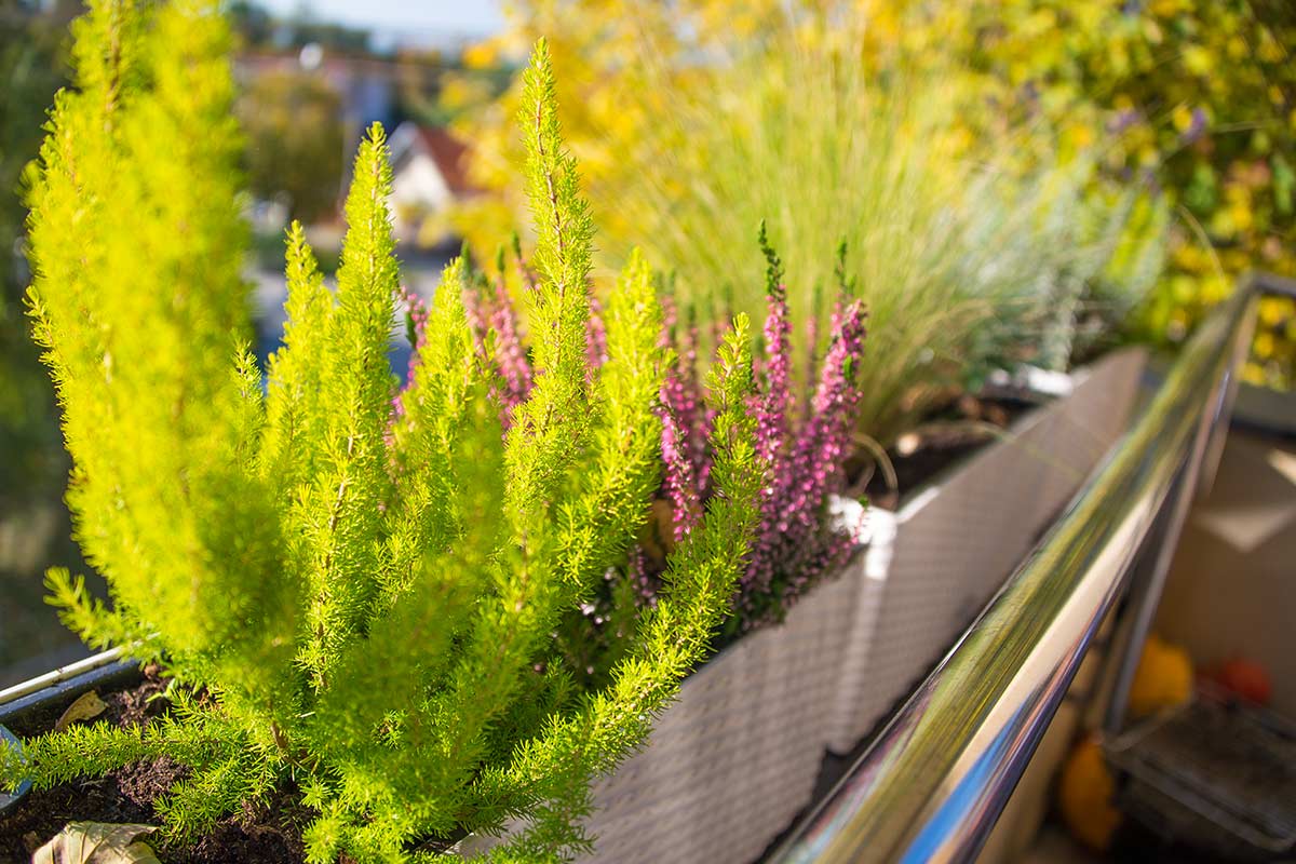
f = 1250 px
Operator: Guess how far the purple flower spike at (679, 478) is from the lens. Report lengths in m.
Robot: 0.636 metres.
Operator: Please identify which of the pink heather flower at (808, 483) and the yellow round object at (1089, 797) is nearest the camera.
Robot: The pink heather flower.
Operator: What's the distance from my viewpoint to pixel (295, 505)? Report lengths in m.
Robot: 0.519 metres.
Operator: Is pixel (1268, 431) more in the foreground than pixel (799, 187)? (yes/no)
Robot: No.
Operator: What's the depth to pixel (23, 563)? Report lengths in m.
Robot: 1.954 metres.
